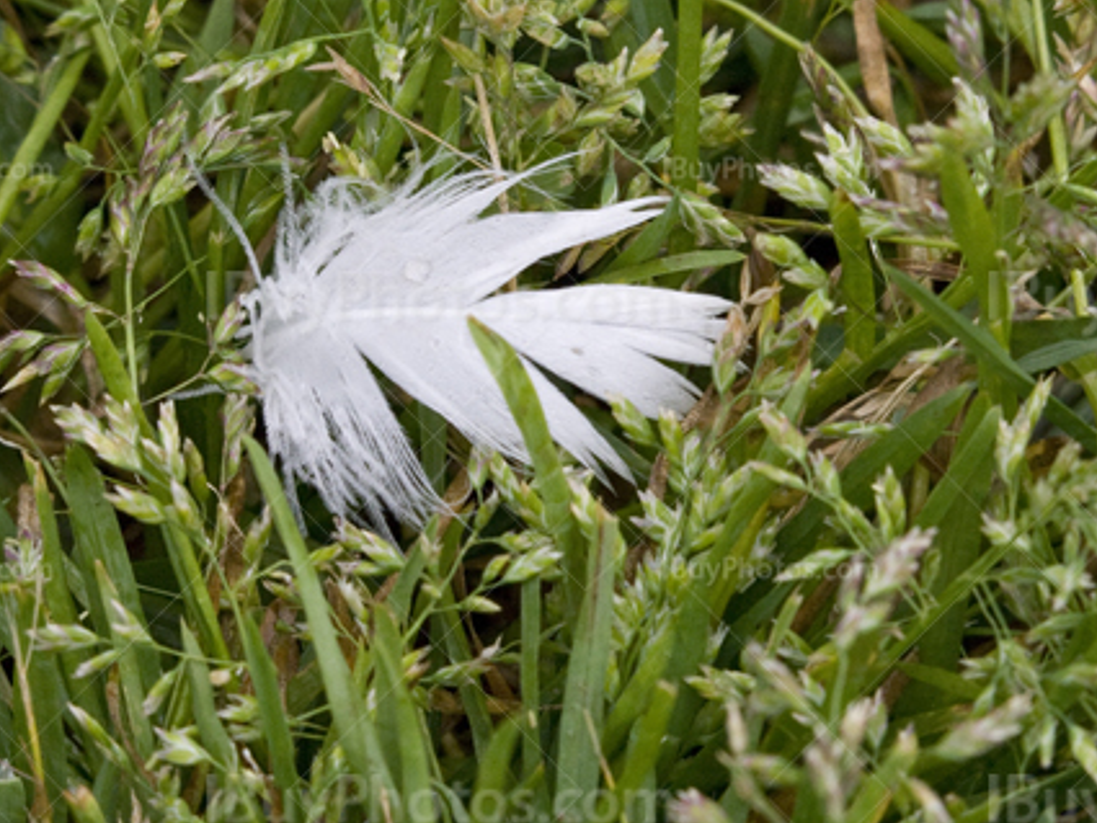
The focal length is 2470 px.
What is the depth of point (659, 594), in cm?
23.4
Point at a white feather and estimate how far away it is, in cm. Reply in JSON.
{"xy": [427, 344], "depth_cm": 24.8}
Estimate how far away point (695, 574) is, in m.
0.24
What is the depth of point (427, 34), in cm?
25.7
